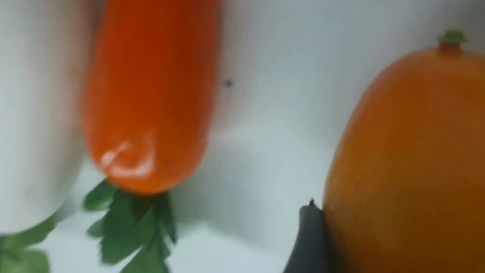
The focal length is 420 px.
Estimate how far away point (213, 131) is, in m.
0.178
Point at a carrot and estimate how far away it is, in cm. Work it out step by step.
Location: (151, 85)
Edges: (93, 64), (217, 83)
Span in pixels = √((217 - 93)² + (83 - 64)²) = 125 px
Real span ≈ 4.1 cm
Distance = focal length · real span / span in pixels = 420 · 4.1 / 125 = 13.8 cm
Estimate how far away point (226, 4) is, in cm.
15.5
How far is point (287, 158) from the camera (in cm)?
16.9
